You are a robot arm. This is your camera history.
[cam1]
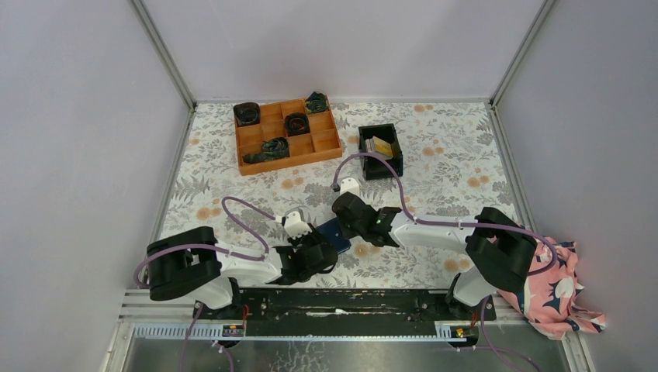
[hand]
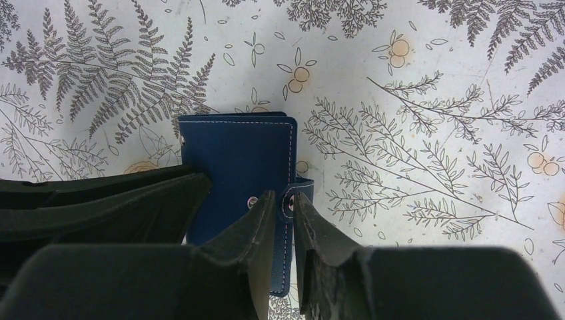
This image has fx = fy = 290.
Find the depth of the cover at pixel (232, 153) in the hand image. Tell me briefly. Close to 6.8 inches.
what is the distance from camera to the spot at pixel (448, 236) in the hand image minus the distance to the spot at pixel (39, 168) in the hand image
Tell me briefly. -1.2 inches, approximately.
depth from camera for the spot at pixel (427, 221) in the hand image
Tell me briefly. Looks like 7.3 inches.
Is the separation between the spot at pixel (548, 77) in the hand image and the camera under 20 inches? Yes.
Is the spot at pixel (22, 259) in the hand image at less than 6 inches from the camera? Yes.
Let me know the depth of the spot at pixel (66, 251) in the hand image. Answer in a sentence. The camera is 1.3 inches from the spot at pixel (66, 251) in the hand image.
